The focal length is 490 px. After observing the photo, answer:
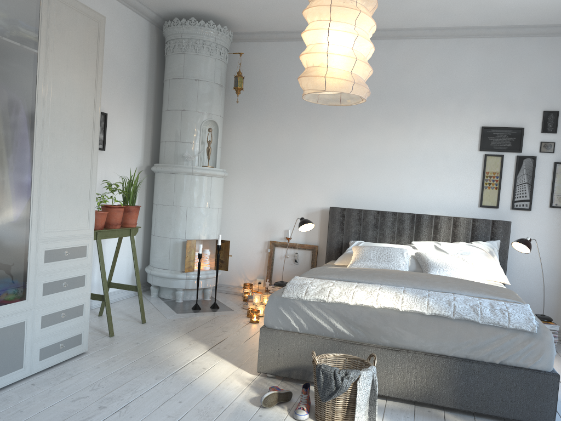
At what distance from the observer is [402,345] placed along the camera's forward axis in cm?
274

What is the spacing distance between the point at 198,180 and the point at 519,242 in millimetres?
2904

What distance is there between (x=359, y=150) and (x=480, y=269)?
1647 mm

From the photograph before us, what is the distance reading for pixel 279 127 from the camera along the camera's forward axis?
17.0ft

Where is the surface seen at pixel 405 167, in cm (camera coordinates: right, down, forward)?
(124, -52, 483)

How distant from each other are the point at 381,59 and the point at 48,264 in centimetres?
363

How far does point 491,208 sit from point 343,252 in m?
1.46

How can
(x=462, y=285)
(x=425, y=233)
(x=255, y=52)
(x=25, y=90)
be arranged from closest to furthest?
(x=462, y=285) < (x=25, y=90) < (x=425, y=233) < (x=255, y=52)

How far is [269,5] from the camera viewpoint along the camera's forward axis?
4364mm

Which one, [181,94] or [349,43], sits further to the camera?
[181,94]

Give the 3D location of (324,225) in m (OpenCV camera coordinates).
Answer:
(0.46, 0.06, 5.07)

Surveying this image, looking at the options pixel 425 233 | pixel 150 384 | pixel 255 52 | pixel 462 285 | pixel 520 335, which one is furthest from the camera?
pixel 255 52

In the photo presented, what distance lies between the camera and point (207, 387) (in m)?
2.79

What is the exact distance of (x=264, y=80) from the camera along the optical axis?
522cm

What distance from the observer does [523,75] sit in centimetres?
449

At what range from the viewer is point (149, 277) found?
488 cm

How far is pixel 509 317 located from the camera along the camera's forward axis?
262 centimetres

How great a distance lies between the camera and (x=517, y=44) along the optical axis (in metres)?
4.50

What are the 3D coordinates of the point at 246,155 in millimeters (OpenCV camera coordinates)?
(-374, -692, 5301)

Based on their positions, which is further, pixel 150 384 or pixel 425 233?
pixel 425 233

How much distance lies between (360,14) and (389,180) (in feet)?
9.69

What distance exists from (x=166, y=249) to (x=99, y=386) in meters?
2.15

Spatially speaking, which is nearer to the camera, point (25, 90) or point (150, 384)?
point (150, 384)
